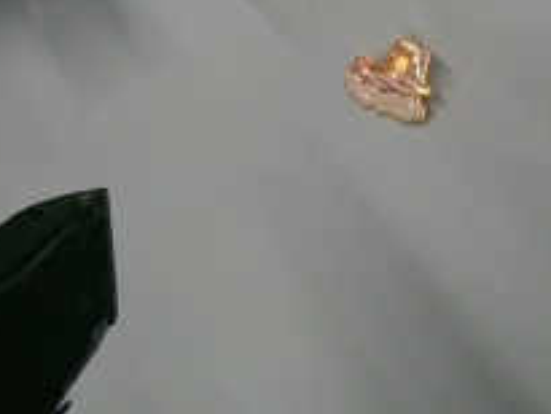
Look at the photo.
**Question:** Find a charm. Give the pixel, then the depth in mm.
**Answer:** (391, 79), 209 millimeters

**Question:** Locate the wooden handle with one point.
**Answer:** I can't tell, because I don't see any wooden handle.

